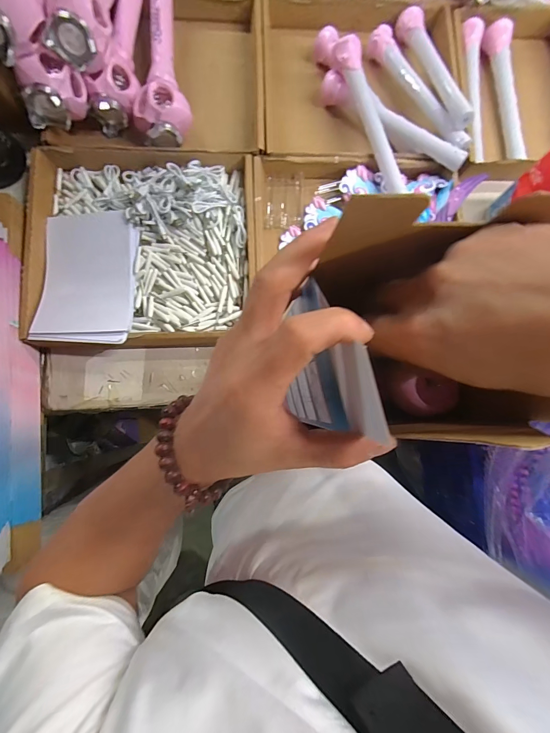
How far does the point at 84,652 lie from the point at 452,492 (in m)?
0.929

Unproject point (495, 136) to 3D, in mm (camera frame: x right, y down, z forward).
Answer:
(467, -486, 716)

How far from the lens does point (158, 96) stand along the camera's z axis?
58.8 centimetres

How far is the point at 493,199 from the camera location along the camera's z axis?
674mm

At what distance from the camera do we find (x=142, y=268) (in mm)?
591

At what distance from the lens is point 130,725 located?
157 mm

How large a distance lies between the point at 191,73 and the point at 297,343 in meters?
0.817

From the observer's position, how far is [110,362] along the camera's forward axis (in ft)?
1.959

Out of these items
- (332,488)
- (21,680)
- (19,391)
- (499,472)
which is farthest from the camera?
(499,472)

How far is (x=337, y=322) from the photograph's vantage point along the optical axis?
0.473 ft

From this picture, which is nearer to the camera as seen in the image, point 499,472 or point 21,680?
point 21,680

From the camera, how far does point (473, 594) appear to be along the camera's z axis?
20.3 cm

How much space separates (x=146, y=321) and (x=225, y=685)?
1.715 ft

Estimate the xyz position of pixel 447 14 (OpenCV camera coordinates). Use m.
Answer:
(0.358, -0.729, 0.700)

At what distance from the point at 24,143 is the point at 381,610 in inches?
33.27

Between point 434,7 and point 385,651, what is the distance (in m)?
1.099

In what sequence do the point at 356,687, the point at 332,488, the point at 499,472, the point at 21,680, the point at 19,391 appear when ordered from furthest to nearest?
the point at 499,472, the point at 19,391, the point at 332,488, the point at 21,680, the point at 356,687

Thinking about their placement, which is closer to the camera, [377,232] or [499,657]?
[377,232]

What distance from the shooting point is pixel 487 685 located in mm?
149

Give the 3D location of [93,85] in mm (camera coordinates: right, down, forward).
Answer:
(-320, -495, 595)

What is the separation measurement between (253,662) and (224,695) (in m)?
0.022

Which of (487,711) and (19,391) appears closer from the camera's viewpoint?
(487,711)

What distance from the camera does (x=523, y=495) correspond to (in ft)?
2.128
